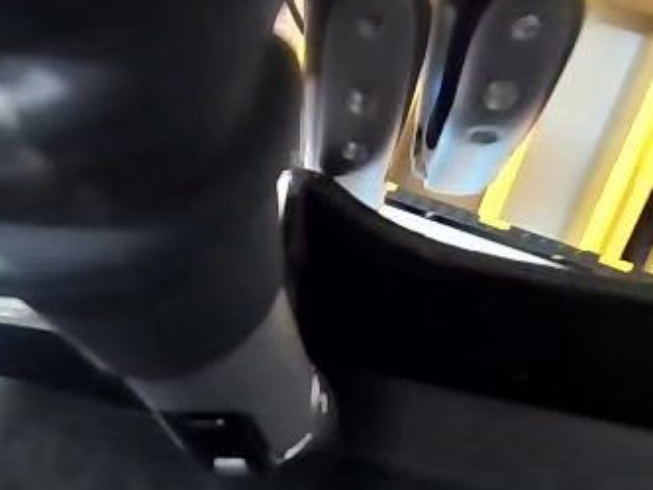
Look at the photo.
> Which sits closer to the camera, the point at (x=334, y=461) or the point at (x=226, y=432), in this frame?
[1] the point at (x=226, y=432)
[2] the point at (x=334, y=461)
1
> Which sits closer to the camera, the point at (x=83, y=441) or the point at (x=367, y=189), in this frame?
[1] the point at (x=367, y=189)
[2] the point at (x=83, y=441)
1
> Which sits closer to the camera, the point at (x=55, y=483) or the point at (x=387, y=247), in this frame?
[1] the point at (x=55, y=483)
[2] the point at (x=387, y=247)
2
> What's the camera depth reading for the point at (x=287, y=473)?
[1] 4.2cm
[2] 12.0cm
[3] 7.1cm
2
